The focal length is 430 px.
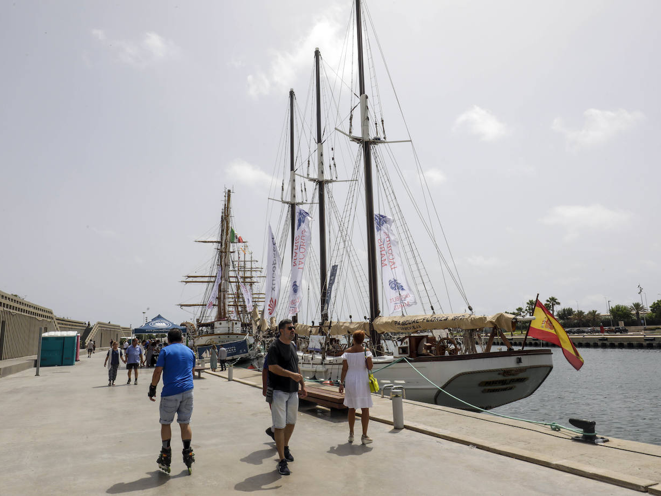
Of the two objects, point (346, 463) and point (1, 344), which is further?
point (1, 344)

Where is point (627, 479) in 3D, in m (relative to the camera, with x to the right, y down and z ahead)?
(3.50, 2.73, 5.03)

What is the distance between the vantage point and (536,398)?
25792 mm

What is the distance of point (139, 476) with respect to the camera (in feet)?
18.4

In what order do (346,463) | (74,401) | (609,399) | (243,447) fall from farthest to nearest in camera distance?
(609,399) > (74,401) > (243,447) > (346,463)

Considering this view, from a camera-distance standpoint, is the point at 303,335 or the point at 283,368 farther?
the point at 303,335

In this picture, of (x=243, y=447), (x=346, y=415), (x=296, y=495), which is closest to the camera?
(x=296, y=495)

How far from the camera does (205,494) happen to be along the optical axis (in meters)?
4.93

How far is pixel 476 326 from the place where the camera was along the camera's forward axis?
15331 millimetres

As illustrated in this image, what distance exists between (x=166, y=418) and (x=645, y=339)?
83063 millimetres

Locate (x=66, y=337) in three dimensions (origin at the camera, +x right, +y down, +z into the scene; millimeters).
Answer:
(-18608, 6301, 30233)

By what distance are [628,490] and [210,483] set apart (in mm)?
4894

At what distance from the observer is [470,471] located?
5.64 m

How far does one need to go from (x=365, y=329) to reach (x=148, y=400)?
9804 mm

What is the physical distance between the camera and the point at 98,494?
16.2 feet

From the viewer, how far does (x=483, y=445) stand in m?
6.73

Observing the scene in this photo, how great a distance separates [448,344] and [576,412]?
264 inches

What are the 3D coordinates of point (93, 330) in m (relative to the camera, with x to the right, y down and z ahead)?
(-31.27, 10.89, 56.73)

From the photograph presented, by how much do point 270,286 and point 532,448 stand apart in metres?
23.0

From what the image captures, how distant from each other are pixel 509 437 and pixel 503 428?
731mm

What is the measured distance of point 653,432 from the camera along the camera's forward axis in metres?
15.8

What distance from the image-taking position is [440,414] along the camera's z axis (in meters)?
9.60

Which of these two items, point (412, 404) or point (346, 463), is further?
point (412, 404)
